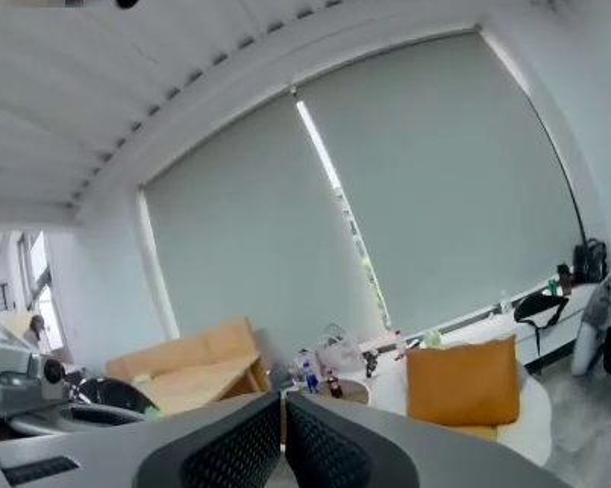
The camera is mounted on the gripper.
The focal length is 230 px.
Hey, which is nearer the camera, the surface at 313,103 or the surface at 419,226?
the surface at 419,226
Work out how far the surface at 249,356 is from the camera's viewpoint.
around 141 cm
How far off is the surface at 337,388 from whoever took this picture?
around 103 cm
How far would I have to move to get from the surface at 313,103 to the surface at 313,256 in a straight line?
around 115 cm
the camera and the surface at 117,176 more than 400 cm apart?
no
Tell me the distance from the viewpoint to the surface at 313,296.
around 160 cm
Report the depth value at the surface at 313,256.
around 162 cm
